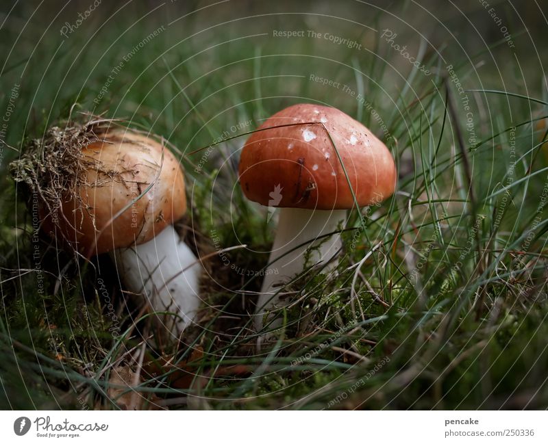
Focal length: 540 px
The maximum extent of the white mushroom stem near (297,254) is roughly five centimetres.
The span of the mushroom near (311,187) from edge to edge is five centimetres.
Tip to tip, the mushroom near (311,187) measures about eight centimetres.
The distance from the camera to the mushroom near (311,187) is nineteen centimetres.
